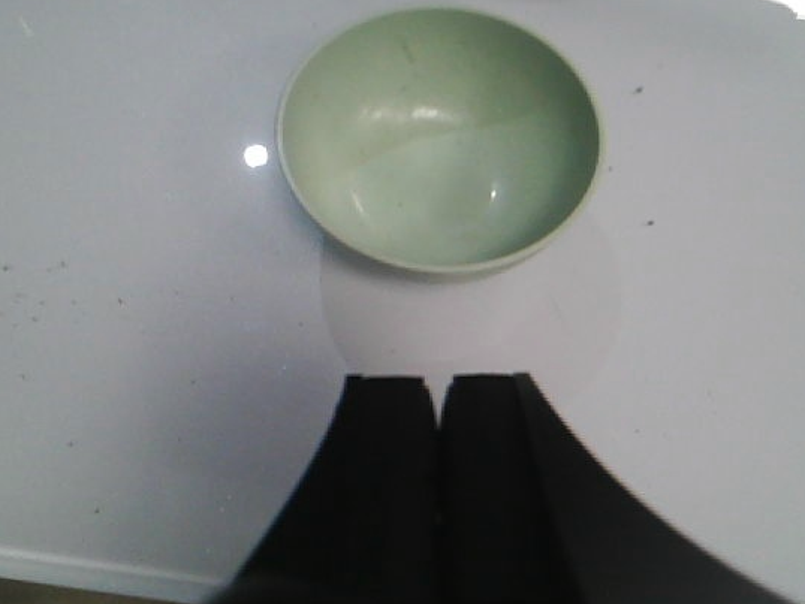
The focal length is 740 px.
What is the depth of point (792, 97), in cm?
38.7
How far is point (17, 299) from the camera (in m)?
0.317
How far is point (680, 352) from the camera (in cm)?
32.0
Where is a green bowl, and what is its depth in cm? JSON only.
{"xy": [440, 141], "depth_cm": 36.7}
